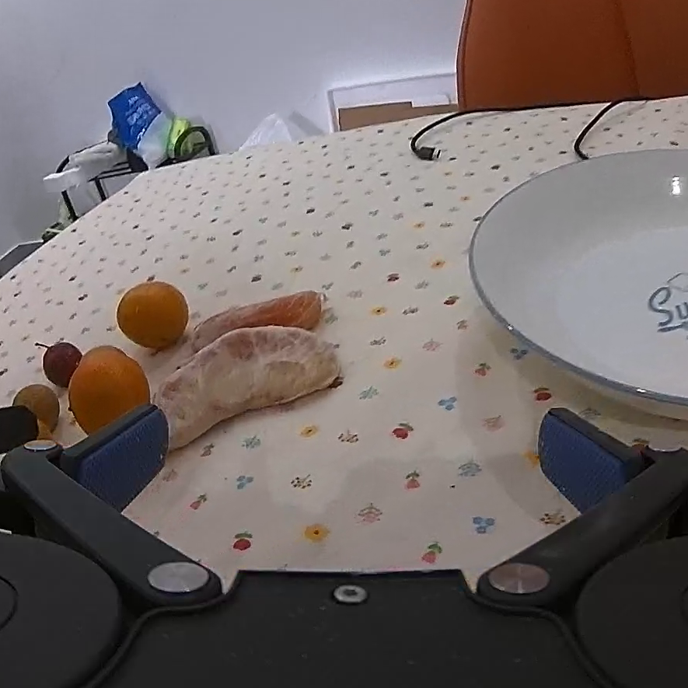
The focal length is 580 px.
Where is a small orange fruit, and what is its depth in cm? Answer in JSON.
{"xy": [154, 314], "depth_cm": 29.7}
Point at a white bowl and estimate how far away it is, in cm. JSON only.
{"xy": [612, 261], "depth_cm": 27.1}
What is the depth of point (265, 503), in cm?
19.7
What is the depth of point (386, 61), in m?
1.715
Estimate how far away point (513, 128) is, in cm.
48.8
